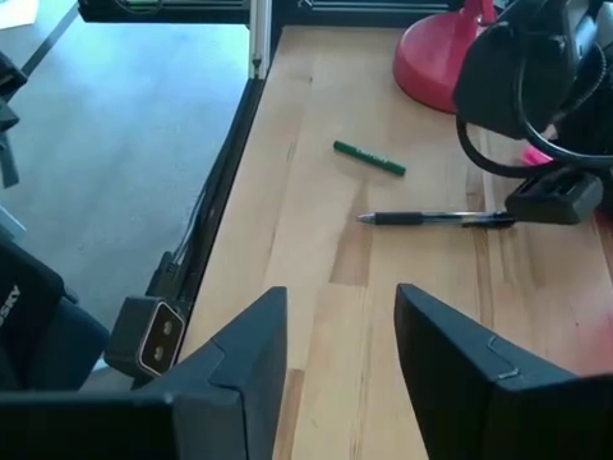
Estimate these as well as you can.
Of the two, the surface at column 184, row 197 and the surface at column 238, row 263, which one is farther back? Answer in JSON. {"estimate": "surface at column 184, row 197"}
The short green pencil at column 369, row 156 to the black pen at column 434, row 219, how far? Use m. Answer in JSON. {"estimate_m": 0.09}
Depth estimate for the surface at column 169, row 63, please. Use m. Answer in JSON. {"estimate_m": 1.75}
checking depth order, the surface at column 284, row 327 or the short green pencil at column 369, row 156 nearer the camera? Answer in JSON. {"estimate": "surface at column 284, row 327"}
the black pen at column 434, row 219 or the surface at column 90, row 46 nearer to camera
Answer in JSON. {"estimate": "black pen at column 434, row 219"}
